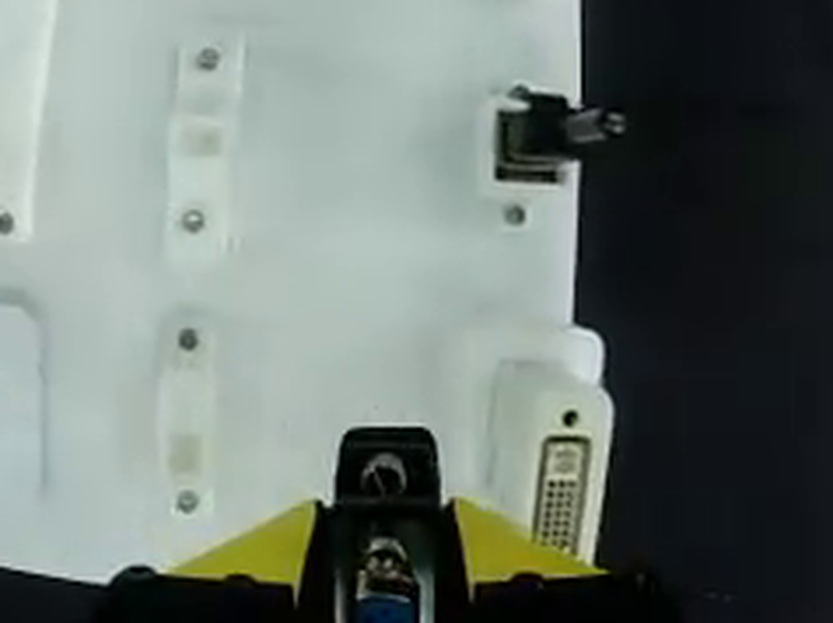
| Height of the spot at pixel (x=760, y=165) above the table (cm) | 0 |
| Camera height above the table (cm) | 19 |
